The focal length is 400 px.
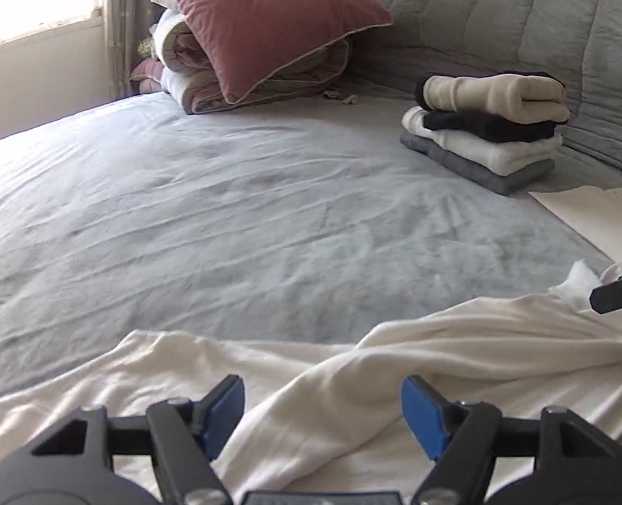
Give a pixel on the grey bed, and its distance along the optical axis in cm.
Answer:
(166, 232), 38.7 cm

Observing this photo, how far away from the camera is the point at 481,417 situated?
0.280ft

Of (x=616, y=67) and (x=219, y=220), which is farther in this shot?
(x=616, y=67)

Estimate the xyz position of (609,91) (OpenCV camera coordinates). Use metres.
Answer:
(0.532, -0.308, 0.530)

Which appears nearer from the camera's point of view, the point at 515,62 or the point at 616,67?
the point at 616,67

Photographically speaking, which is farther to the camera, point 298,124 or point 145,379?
point 298,124

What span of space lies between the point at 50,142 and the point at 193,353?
93.9 centimetres

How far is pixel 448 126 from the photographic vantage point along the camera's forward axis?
0.49 m

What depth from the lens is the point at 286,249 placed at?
35.1 cm

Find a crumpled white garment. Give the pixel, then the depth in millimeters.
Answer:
[460, 350], 220 millimeters

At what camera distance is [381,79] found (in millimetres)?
1006

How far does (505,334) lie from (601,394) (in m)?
0.08

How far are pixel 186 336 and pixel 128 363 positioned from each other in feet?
0.14

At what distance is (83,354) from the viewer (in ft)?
0.77

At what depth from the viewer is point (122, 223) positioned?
16.07 inches

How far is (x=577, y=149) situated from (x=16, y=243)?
884 mm

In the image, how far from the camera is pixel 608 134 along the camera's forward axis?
551 millimetres

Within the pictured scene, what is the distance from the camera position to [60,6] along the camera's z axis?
172.9 cm

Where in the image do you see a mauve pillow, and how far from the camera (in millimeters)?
(262,30), 751 millimeters

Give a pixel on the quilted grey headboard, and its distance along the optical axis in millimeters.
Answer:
(594, 18), 516 millimeters

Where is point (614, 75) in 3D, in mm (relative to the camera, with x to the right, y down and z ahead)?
(535, -335, 509)
